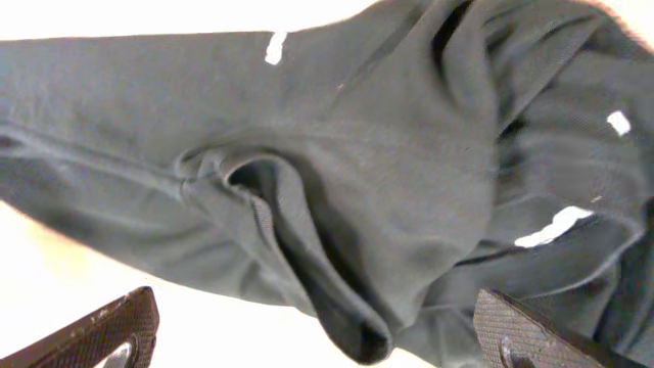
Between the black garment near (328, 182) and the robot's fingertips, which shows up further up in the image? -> the black garment near (328, 182)
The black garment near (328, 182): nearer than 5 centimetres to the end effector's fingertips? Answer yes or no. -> no
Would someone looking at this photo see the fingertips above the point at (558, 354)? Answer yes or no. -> yes
